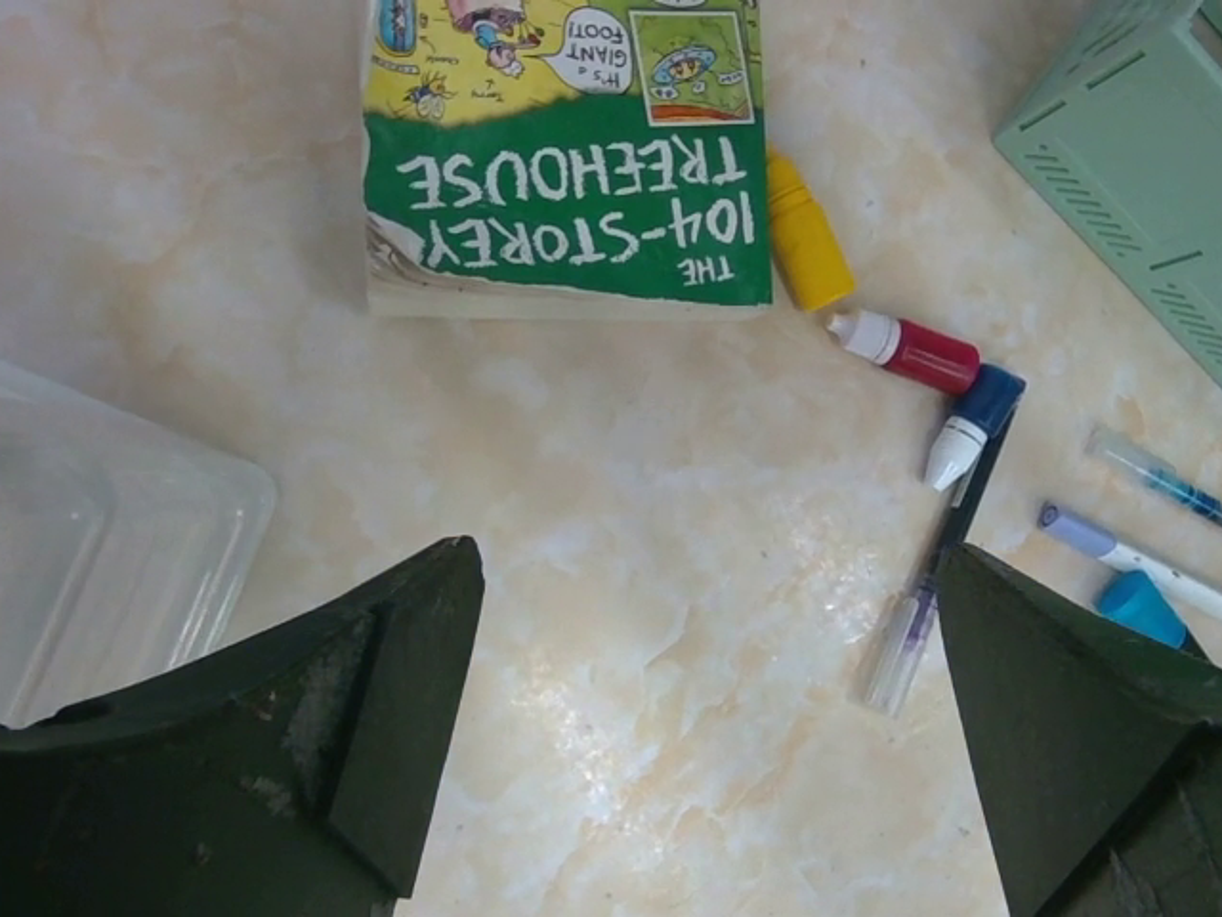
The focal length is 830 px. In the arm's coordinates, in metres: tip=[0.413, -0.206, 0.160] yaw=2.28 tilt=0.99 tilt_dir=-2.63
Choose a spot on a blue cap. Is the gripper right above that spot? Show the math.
Blue cap: at (1131, 602)
Going straight down, the gripper lands at: (589, 550)
Error right in the image ≈ 0.217 m
Error up in the image ≈ -0.023 m
Image right, in the arm's axes = (cos(yaw), sin(yaw)) = (cos(2.28), sin(2.28)) = (-0.651, 0.759)
Image up, in the arm's axes = (-sin(yaw), cos(yaw)) = (-0.759, -0.651)
Move = error right × image right + error up × image up = 0.217 × (-0.651, 0.759) + (-0.023) × (-0.759, -0.651) = (-0.124, 0.180) m
Goal = tip + move = (0.413, -0.206) + (-0.124, 0.180) = (0.289, -0.026) m
Distance to move = √((-0.124)² + 0.180²) = 0.219 m
Lined up (within 0.02 m)? 0.219 ≥ 0.02, so no
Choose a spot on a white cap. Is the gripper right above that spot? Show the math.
White cap: at (865, 333)
Going straight down, the gripper lands at: (589, 550)
Error right in the image ≈ 0.096 m
Error up in the image ≈ 0.077 m
Image right, in the arm's axes = (cos(yaw), sin(yaw)) = (cos(2.28), sin(2.28)) = (-0.651, 0.759)
Image up, in the arm's axes = (-sin(yaw), cos(yaw)) = (-0.759, -0.651)
Move = error right × image right + error up × image up = 0.096 × (-0.651, 0.759) + 0.077 × (-0.759, -0.651) = (-0.121, 0.023) m
Goal = tip + move = (0.413, -0.206) + (-0.121, 0.023) = (0.292, -0.183) m
Distance to move = √((-0.121)² + 0.023²) = 0.123 m
Lined up (within 0.02 m)? 0.123 ≥ 0.02, so no
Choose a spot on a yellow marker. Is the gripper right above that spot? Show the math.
Yellow marker: at (810, 256)
Going straight down, the gripper lands at: (589, 550)
Error right in the image ≈ 0.074 m
Error up in the image ≈ 0.103 m
Image right, in the arm's axes = (cos(yaw), sin(yaw)) = (cos(2.28), sin(2.28)) = (-0.651, 0.759)
Image up, in the arm's axes = (-sin(yaw), cos(yaw)) = (-0.759, -0.651)
Move = error right × image right + error up × image up = 0.074 × (-0.651, 0.759) + 0.103 × (-0.759, -0.651) = (-0.126, -0.011) m
Goal = tip + move = (0.413, -0.206) + (-0.126, -0.011) = (0.287, -0.217) m
Distance to move = √((-0.126)² + (-0.011)²) = 0.126 m
Lined up (within 0.02 m)? 0.126 ≥ 0.02, so no
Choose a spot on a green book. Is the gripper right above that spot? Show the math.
Green book: at (568, 167)
Going straight down, the gripper lands at: (589, 550)
Error right in the image ≈ -0.014 m
Error up in the image ≈ 0.119 m
Image right, in the arm's axes = (cos(yaw), sin(yaw)) = (cos(2.28), sin(2.28)) = (-0.651, 0.759)
Image up, in the arm's axes = (-sin(yaw), cos(yaw)) = (-0.759, -0.651)
Move = error right × image right + error up × image up = -0.014 × (-0.651, 0.759) + 0.119 × (-0.759, -0.651) = (-0.081, -0.088) m
Goal = tip + move = (0.413, -0.206) + (-0.081, -0.088) = (0.332, -0.294) m
Distance to move = √((-0.081)² + (-0.088)²) = 0.120 m
Lined up (within 0.02 m)? 0.120 ≥ 0.02, so no
